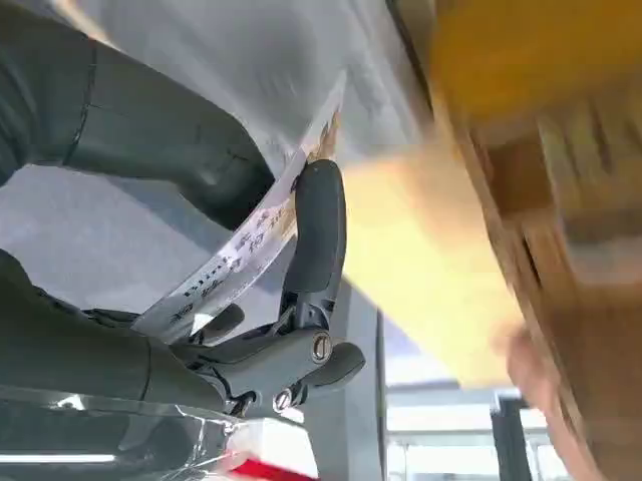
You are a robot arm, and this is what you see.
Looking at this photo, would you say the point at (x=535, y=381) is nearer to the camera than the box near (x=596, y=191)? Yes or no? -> No
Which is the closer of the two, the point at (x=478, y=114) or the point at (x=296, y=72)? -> point at (x=478, y=114)
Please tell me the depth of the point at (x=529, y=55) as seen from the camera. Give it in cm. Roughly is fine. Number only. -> 12
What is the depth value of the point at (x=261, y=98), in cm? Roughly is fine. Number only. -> 16
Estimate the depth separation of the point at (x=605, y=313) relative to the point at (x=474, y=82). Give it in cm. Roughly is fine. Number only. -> 7
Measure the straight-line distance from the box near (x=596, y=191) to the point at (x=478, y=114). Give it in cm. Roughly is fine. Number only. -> 4
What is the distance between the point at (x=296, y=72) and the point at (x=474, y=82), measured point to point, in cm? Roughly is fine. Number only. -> 6
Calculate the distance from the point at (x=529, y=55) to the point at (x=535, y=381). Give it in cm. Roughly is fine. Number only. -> 33
